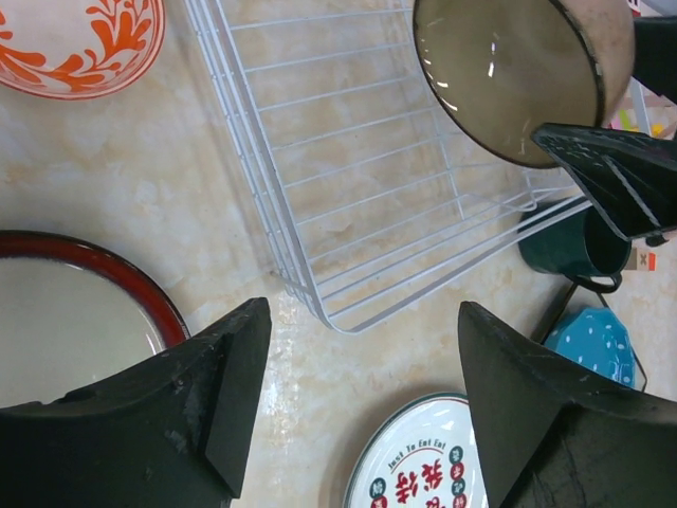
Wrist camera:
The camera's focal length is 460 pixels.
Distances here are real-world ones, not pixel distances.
| distance between the spot at pixel <280, 294> and the spot at pixel <318, 424> | 4.6 inches |
| the spot at pixel <555, 481> z distance from camera | 2.9 inches |
| closest to lens, the spot at pixel <280, 294> or the spot at pixel <538, 291> | the spot at pixel <280, 294> |
| the spot at pixel <204, 369> distance from viewpoint | 3.6 inches |
| lens-to-spot at pixel <318, 424> distance | 15.3 inches |
| the spot at pixel <427, 261> distance to camera | 17.6 inches |
| the spot at pixel <538, 291> / the spot at pixel <204, 369> distance | 20.0 inches |
